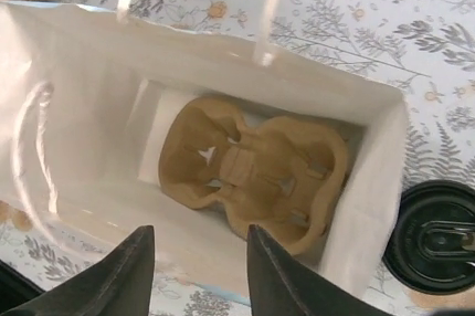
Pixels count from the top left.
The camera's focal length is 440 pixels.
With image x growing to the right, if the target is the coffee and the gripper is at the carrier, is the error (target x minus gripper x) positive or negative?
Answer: positive
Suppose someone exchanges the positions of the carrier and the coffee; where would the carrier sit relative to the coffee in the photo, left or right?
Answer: right
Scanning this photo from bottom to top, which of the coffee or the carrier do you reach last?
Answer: the carrier
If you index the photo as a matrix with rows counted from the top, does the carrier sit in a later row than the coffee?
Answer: no
